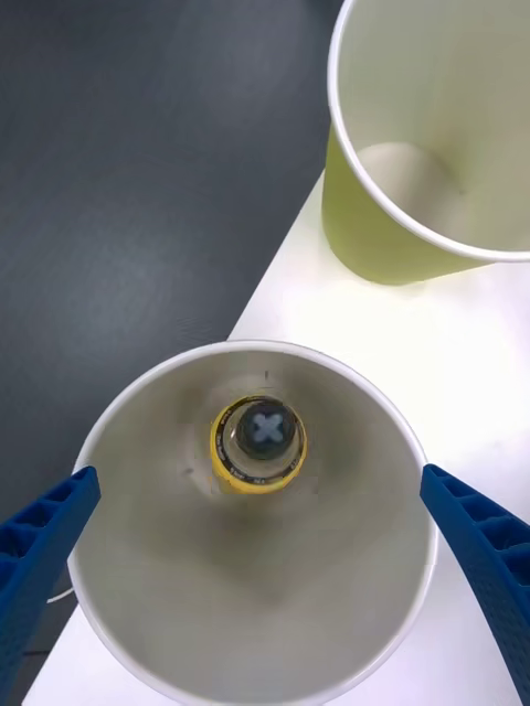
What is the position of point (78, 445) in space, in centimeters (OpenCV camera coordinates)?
(-52.1, 25.4, 122.4)

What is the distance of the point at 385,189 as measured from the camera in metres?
0.47

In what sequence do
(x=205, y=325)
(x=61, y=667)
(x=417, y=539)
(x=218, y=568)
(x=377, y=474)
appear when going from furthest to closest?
(x=205, y=325) > (x=61, y=667) > (x=218, y=568) > (x=377, y=474) > (x=417, y=539)

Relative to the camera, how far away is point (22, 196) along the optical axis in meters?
1.26

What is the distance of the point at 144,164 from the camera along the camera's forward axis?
1.26 m

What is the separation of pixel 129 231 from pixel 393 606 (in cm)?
121.2

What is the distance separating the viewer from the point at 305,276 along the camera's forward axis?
470 millimetres

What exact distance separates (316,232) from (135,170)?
0.99m

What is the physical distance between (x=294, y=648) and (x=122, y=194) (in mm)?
1259

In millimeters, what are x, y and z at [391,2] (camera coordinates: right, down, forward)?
(80, -221, 269)

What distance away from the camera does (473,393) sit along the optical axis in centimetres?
46.8

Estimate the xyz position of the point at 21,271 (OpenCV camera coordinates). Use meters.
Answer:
(-0.698, -0.242, 1.247)

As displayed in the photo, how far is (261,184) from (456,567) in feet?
3.62

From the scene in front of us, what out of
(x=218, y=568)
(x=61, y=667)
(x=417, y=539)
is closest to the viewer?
(x=417, y=539)

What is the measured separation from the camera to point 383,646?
0.24 metres

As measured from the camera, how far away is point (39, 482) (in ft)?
4.02

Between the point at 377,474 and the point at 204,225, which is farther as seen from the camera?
the point at 204,225

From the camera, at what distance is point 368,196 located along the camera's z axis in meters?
0.25

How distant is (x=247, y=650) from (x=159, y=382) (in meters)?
0.18

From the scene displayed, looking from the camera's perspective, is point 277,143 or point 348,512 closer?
point 348,512

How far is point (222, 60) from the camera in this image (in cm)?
127.2

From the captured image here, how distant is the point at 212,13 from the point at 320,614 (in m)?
1.55
